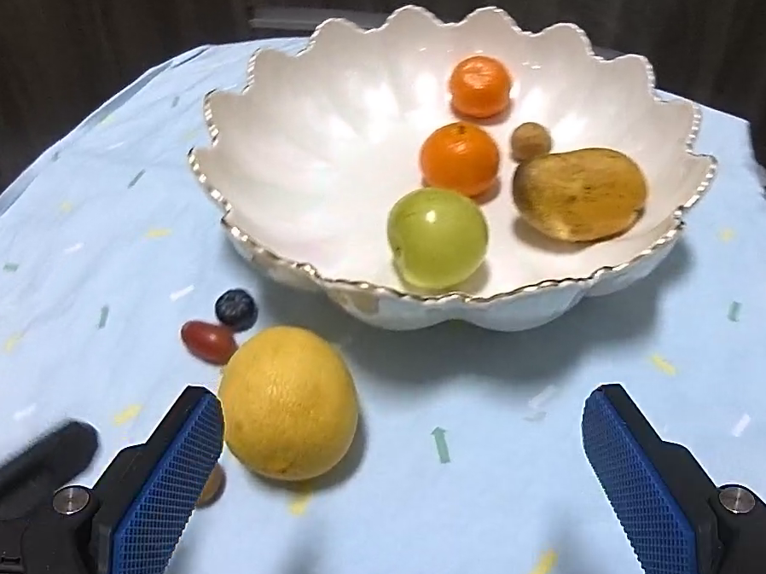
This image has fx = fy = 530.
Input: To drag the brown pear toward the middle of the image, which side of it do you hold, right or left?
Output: left
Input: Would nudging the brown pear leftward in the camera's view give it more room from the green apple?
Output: no
